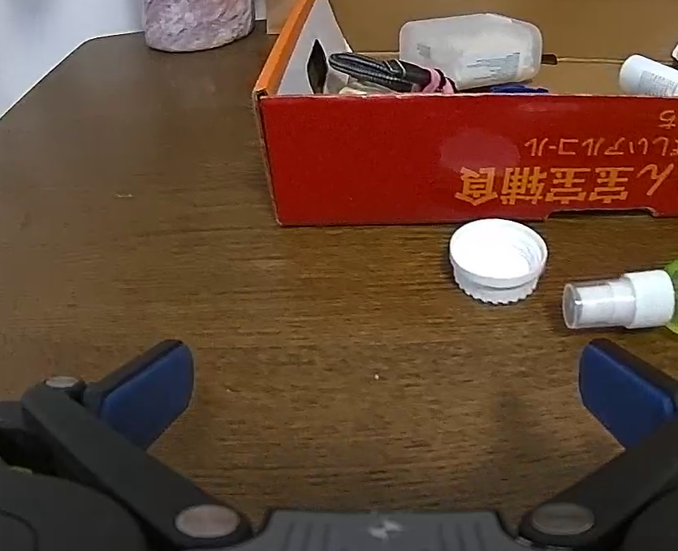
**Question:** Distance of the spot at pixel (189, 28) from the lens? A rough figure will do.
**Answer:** 51 cm

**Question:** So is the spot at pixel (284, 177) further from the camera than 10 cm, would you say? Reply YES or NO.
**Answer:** YES

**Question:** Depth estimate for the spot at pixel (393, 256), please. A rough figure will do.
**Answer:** 28 cm

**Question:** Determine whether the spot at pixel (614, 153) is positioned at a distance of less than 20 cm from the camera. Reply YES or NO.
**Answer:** NO

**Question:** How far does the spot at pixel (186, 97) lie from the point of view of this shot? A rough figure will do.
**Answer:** 44 cm

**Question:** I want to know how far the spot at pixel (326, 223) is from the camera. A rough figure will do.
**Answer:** 30 cm

